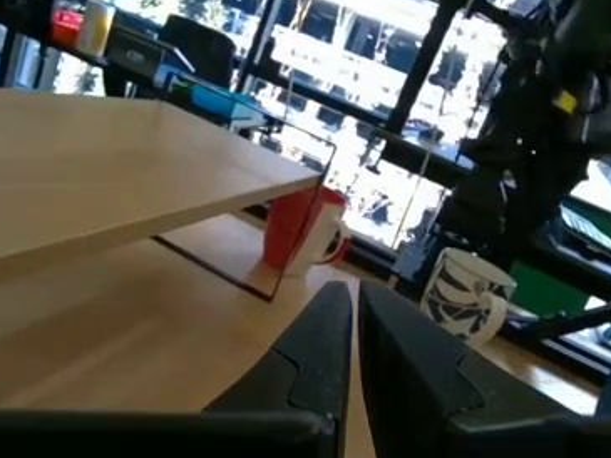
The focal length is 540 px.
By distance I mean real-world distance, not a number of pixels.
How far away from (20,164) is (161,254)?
324 millimetres

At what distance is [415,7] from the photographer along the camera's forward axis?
302.7 centimetres

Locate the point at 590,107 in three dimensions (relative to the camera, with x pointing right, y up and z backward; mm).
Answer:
(277, 118, -522)

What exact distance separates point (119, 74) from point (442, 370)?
7.432ft

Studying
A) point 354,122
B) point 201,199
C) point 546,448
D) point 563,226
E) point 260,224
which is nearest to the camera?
point 546,448

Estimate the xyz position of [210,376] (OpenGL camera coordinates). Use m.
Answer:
(-0.074, -0.114, -0.424)

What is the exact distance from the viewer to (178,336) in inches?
18.05

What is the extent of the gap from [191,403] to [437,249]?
0.445 meters

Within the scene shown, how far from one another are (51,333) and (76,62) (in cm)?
247.5

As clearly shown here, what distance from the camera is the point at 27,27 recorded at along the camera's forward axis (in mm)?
2049

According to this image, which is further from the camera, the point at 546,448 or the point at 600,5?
the point at 600,5

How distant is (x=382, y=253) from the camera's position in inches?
32.33

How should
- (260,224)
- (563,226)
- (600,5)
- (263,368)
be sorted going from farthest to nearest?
(563,226) > (260,224) > (600,5) > (263,368)

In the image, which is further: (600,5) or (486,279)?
(486,279)

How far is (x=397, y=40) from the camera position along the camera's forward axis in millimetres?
3087

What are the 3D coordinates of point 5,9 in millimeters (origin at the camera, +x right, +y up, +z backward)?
(-1164, 855, -2039)

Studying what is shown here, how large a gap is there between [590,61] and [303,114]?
2842 mm

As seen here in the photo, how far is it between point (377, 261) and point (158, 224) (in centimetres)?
54.6

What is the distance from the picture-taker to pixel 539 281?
3.878ft

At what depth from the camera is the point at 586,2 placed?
51.5 centimetres

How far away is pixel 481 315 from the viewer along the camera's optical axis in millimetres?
603

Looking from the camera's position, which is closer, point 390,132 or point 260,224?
point 260,224

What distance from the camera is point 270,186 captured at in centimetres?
42.5
